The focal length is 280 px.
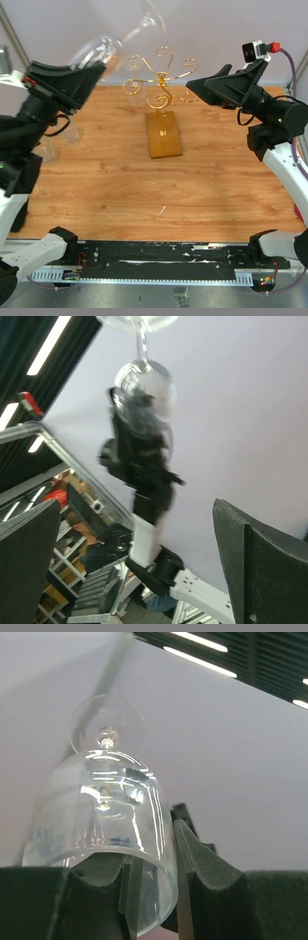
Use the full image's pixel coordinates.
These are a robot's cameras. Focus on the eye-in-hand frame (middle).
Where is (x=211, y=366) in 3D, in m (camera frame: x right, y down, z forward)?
(0.152, -0.274, 0.735)

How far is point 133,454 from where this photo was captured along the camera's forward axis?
434 millimetres

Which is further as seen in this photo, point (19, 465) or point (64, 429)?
point (19, 465)

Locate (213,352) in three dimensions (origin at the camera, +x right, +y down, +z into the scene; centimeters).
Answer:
(15.5, -30.8, 72.1)

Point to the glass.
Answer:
(144, 386)

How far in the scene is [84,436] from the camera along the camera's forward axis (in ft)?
3.02

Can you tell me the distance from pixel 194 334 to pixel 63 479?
475.9 centimetres

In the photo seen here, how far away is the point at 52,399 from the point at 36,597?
3572 millimetres

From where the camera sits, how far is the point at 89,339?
9.944 feet

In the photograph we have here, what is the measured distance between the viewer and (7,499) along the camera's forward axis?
4.30m

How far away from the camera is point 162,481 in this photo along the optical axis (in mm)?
481

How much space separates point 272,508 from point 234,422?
0.28 m

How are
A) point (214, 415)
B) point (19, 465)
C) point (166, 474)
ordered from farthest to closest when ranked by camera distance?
point (19, 465) → point (214, 415) → point (166, 474)

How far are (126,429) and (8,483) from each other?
4.50 metres

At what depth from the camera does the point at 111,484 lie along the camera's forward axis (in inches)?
37.32

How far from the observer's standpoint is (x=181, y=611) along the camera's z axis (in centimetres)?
118.6

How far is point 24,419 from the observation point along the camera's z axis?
3249 mm

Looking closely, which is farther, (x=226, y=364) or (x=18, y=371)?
(x=18, y=371)
